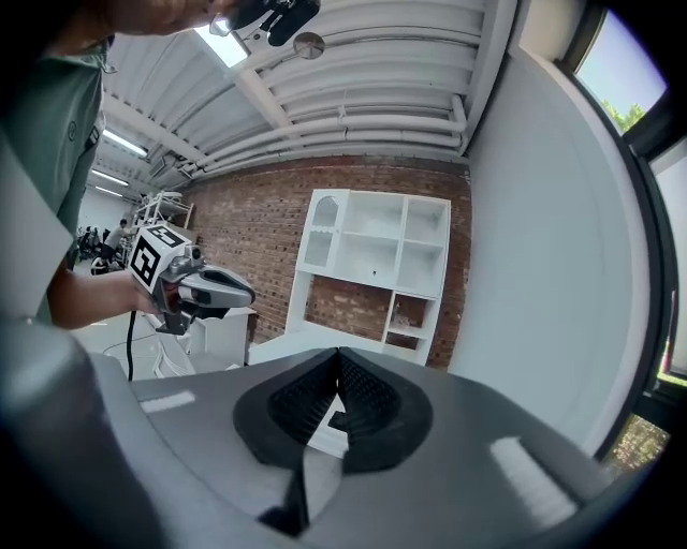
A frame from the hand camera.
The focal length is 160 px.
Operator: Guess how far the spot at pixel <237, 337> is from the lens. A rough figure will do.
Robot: Estimated at 1.4 metres.
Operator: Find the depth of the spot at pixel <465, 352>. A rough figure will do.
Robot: Roughly 0.9 metres from the viewpoint.
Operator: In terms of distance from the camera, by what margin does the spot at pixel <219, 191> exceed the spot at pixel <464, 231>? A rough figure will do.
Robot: The spot at pixel <219, 191> sits 0.9 metres further back.
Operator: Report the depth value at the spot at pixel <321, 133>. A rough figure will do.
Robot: The depth is 1.3 metres.
